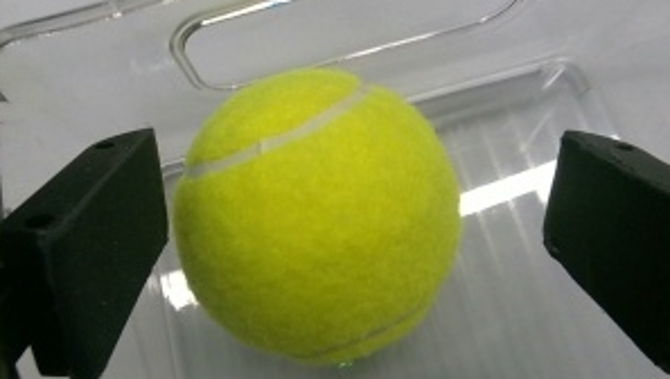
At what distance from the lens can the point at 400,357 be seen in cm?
14.1

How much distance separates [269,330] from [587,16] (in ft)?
0.496

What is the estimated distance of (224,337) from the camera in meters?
0.145

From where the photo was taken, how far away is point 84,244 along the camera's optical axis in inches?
2.84

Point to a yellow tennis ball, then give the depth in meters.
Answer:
(319, 213), 0.096 meters

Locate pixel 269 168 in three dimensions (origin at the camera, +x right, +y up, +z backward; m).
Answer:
(-0.013, 0.004, -0.098)

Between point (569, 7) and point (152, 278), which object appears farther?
point (569, 7)

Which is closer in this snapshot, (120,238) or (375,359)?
(120,238)

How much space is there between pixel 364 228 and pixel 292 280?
0.058 ft

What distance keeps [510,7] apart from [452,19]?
0.069 feet

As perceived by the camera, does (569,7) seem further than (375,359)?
Yes

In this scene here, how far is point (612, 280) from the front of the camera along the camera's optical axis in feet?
0.282

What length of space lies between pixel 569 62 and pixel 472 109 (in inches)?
1.47

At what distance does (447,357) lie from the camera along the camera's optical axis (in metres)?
0.140

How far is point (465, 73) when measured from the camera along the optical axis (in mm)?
167

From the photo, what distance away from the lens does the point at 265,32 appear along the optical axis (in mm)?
176

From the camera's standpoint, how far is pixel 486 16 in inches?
6.81

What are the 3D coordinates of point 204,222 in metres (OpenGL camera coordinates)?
(-0.028, -0.007, -0.103)
